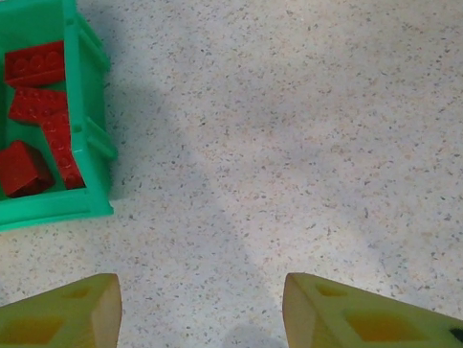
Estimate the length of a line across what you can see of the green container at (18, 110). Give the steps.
Real size ≈ 18.5 cm
Opposite edges: (9, 0), (28, 224)
Apparent size = sqrt((28 - 9)^2 + (224 - 0)^2) = 225 px
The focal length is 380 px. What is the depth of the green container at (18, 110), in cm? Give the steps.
Depth = focal length * real size / apparent size = 380 * 18.5 / 225 = 31.2 cm
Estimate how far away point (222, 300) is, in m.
0.29
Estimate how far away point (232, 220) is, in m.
0.31
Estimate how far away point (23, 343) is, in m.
0.07
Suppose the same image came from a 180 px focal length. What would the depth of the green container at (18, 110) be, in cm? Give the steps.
Depth = focal length * real size / apparent size = 180 * 18.5 / 225 = 14.8 cm
